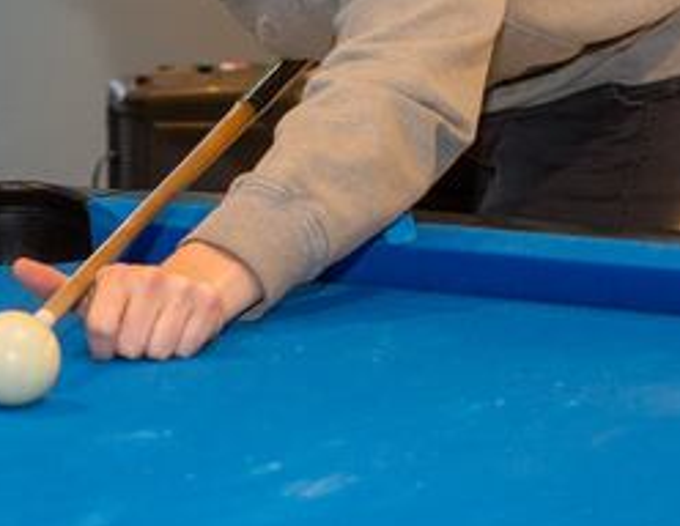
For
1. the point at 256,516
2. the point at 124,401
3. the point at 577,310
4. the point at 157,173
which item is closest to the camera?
the point at 256,516

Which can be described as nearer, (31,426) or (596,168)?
(31,426)

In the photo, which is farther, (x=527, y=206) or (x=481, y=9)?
(x=527, y=206)

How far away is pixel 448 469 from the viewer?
4.20 ft

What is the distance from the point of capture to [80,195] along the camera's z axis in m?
1.83

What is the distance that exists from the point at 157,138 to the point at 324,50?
95 cm

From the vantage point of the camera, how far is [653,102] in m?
2.45

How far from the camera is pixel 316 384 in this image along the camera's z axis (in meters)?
1.47

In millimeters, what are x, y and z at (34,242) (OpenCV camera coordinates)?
(-242, -16, 1815)

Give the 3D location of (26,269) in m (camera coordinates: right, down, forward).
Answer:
(-0.22, 0.00, 1.60)

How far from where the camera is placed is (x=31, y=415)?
4.56 ft

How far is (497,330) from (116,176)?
5.65ft

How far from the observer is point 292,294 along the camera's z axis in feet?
5.75

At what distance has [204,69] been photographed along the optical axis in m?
3.42

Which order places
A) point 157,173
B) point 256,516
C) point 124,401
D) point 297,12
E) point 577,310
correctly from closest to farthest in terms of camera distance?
1. point 256,516
2. point 124,401
3. point 577,310
4. point 297,12
5. point 157,173

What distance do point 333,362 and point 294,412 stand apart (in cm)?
14

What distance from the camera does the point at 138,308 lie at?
152 cm

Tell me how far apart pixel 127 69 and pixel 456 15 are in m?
2.41

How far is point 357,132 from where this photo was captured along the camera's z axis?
1702 mm

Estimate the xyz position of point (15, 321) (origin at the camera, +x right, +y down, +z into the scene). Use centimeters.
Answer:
(-20, 4, 140)

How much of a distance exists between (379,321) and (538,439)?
33 cm

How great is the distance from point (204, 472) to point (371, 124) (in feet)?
1.67

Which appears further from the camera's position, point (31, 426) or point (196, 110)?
point (196, 110)
